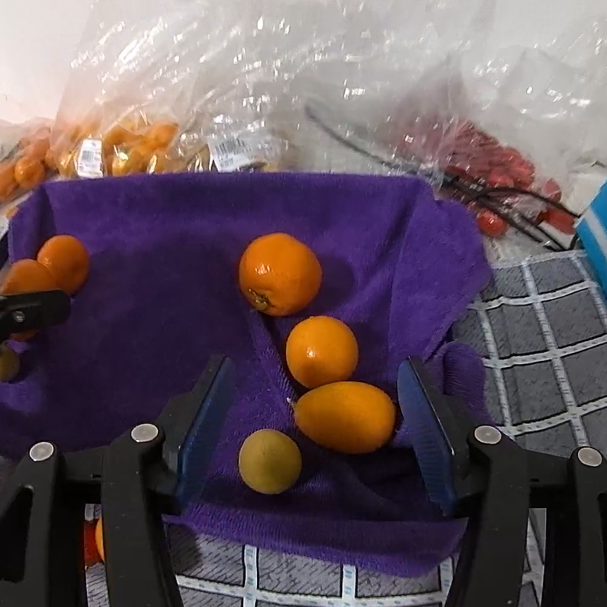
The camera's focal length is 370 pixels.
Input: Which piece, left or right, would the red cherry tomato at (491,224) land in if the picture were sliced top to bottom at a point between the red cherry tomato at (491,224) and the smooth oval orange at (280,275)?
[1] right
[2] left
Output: 1
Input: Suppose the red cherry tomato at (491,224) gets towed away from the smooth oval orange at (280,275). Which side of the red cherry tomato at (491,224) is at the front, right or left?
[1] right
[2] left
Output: 1
